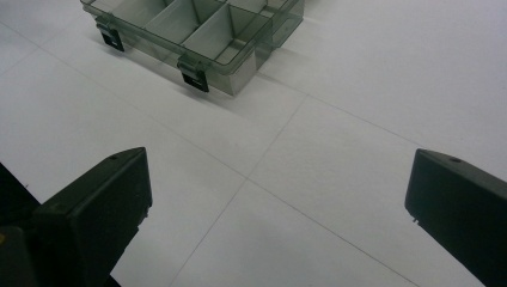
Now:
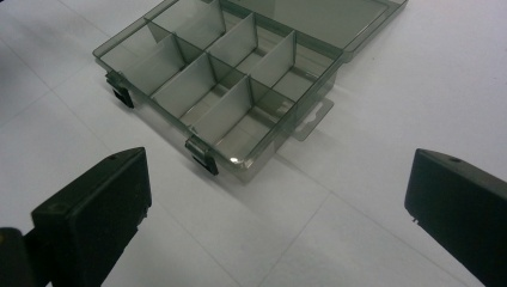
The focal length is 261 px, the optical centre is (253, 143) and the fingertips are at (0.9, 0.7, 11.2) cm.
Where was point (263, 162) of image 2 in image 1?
[247, 77]
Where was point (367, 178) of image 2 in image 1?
[337, 82]
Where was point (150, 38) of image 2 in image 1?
out of view
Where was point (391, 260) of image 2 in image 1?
[361, 136]
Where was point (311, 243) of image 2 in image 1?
[294, 133]
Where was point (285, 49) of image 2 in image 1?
out of view
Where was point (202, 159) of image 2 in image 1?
[193, 73]
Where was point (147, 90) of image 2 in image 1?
[138, 23]
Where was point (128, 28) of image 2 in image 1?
out of view
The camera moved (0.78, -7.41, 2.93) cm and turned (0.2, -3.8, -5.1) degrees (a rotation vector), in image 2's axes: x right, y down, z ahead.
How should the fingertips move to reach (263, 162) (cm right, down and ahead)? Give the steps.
Same point in image 1: (247, 77)
Lens distortion: small
Without the rotation = (247, 77) rotated by (-0.2, 3.8, 5.1) degrees = (270, 78)
Disparity in y = 78 - 162 = -84 px
Pixels from centre = 78 - 143 = -65 px
Depth = (focal length * move down - pixels from centre * move ahead) / disparity = (261 * (-7.41) - (-65) * 2.93) / (-84) = (-1934.01 - (-190.45)) / (-84) = -1743.56 / (-84) = 20.8 cm
Right of the camera = (x - centre x) * depth / focal length = (263 - 253) * 20.8 / 261 = 0.8 cm
Down from the camera = (y - centre y) * depth / focal length = (162 - 143) * 20.8 / 261 = 1.5 cm
Offset = (right, down, depth) - fingertips = (0.8, 1.5, 20.8) - (0.9, 0.7, 11.2) = (-0.1, 0.8, 9.6) cm
Would the fingertips close on that exact spot? no
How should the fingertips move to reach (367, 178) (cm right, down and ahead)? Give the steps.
Same point in image 1: (337, 82)
Lens distortion: small
Without the rotation = (337, 82) rotated by (-0.2, 3.8, 5.1) degrees = (362, 90)
Disparity in y = 90 - 178 = -88 px
Pixels from centre = 90 - 143 = -53 px
Depth = (focal length * move down - pixels from centre * move ahead) / disparity = (261 * (-7.41) - (-53) * 2.93) / (-88) = (-1934.01 - (-155.29)) / (-88) = -1778.72 / (-88) = 20.2 cm
Right of the camera = (x - centre x) * depth / focal length = (367 - 253) * 20.2 / 261 = 8.8 cm
Down from the camera = (y - centre y) * depth / focal length = (178 - 143) * 20.2 / 261 = 2.7 cm
Offset = (right, down, depth) - fingertips = (8.8, 2.7, 20.2) - (0.9, 0.7, 11.2) = (7.9, 2.0, 9.0) cm
Would the fingertips close on that exact spot? no
